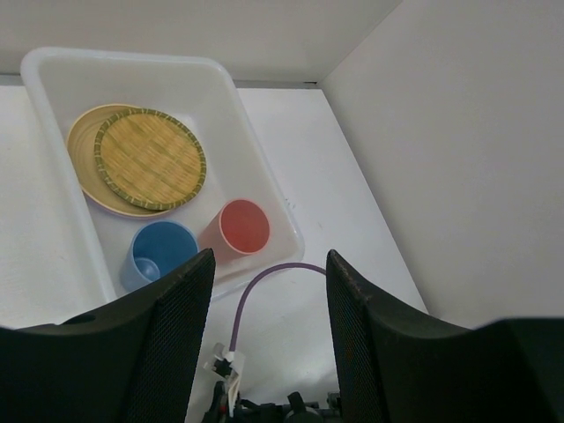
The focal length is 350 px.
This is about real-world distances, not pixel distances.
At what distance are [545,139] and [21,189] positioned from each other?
89.9 cm

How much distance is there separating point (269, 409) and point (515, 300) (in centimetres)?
63.2

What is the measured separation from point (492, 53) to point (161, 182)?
0.687 metres

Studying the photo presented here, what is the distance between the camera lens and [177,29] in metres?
0.597

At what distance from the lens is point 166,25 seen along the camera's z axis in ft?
1.892

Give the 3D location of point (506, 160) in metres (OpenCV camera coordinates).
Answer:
(0.468, -0.112, 0.715)

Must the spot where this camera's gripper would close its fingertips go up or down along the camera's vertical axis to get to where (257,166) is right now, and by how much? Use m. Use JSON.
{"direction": "up", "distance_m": 0.098}

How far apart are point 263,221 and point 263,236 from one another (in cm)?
2.3

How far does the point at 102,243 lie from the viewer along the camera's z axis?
50.9 centimetres

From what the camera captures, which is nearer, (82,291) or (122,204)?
(82,291)

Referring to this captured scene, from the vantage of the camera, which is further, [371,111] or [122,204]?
[371,111]

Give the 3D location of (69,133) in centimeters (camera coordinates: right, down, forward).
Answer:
(-30.9, -11.8, 49.7)

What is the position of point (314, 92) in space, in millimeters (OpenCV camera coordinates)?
(89, -337, 957)

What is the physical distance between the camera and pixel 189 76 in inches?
23.50

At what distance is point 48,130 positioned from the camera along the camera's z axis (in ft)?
1.348

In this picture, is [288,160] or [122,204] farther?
[288,160]

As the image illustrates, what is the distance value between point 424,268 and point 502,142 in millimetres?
360

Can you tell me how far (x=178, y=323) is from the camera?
0.316 feet

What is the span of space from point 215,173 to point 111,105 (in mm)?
210

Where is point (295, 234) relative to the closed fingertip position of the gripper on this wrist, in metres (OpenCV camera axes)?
(0.028, 0.016, 0.419)

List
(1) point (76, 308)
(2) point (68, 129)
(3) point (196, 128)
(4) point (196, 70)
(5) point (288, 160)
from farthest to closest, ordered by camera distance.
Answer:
(5) point (288, 160), (3) point (196, 128), (4) point (196, 70), (2) point (68, 129), (1) point (76, 308)

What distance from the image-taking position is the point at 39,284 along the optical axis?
0.454 meters

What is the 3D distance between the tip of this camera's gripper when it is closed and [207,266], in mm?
29

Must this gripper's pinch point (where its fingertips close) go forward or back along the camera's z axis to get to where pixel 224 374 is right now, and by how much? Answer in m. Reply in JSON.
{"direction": "forward", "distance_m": 0.275}

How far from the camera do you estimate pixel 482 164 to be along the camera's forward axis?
2.459ft

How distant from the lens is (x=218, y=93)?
24.47 inches

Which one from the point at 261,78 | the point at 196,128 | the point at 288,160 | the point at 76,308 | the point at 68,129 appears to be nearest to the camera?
the point at 76,308
